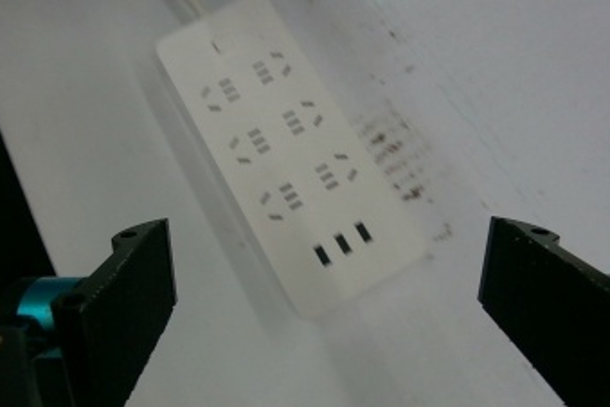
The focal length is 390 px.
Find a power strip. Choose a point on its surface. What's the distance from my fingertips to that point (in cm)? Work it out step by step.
Where the fingertips would meet: pixel (316, 238), depth ≈ 11.2 cm
Power strip: pixel (337, 236), depth ≈ 22.8 cm
Forward = object depth - fingertip depth = 22.8 - 11.2 = 11.6 cm
Right of the fingertips ≈ 2.1 cm
Down from the fingertips ≈ 0.6 cm
Total distance = sqrt(forward^2 + right^2 + down^2) = sqrt(11.6^2 + 2.1^2 + 0.6^2) = 11.8 cm
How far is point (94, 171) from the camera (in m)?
0.28
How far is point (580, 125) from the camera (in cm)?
26.7
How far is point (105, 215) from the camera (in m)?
0.27
